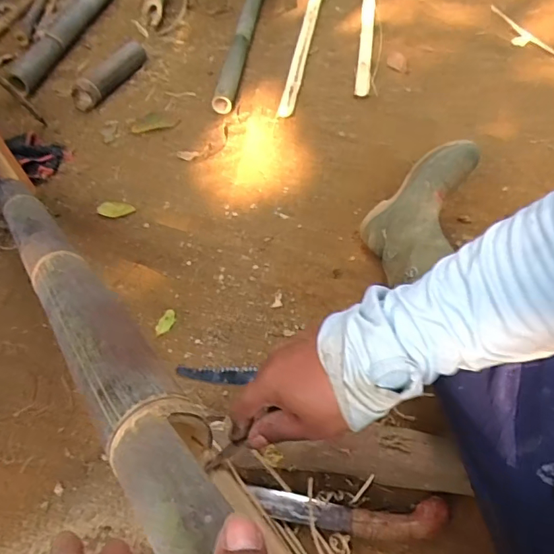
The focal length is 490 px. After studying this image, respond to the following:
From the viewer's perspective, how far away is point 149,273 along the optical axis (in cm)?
103.5

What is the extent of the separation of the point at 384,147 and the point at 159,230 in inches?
24.16

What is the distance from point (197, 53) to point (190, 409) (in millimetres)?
1656

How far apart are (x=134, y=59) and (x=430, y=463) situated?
1.583 m

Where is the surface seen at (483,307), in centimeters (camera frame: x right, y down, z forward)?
(13.0, 1.9, 30.5)

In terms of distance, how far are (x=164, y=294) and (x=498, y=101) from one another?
3.616ft

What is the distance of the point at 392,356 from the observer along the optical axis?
0.317 meters

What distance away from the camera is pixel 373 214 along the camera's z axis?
1001 mm

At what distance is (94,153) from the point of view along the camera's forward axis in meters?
1.387

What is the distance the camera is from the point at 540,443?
0.425 metres

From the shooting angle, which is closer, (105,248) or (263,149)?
(105,248)

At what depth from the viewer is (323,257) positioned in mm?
1003

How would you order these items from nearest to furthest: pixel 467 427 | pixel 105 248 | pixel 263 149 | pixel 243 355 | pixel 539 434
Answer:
pixel 539 434
pixel 467 427
pixel 243 355
pixel 105 248
pixel 263 149

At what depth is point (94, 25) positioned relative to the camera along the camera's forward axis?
205.5 cm

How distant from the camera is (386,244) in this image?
91.3cm

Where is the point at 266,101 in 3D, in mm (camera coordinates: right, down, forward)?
(-31, -541, 1496)

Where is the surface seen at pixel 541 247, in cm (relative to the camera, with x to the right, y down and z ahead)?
(15.7, -1.7, 28.9)

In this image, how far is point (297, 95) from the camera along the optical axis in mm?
1462

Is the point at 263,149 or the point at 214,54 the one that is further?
the point at 214,54

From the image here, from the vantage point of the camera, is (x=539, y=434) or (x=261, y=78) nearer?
(x=539, y=434)

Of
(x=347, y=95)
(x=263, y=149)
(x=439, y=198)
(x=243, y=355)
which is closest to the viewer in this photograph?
(x=243, y=355)

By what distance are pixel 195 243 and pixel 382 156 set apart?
531mm

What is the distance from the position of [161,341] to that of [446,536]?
0.549 meters
